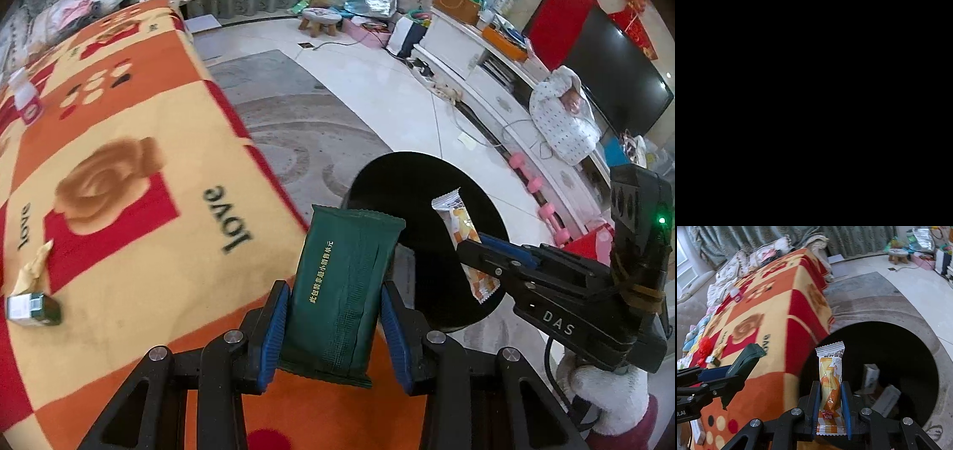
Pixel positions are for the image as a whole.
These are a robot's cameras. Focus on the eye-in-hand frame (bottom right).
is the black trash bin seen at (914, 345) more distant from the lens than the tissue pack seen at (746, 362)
yep
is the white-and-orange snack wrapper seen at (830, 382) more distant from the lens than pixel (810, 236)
nope
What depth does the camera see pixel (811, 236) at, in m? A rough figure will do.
1.35 m
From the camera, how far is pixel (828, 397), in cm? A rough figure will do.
10 cm
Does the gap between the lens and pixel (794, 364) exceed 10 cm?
yep
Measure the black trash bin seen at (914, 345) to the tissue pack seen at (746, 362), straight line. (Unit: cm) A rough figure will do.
23 cm
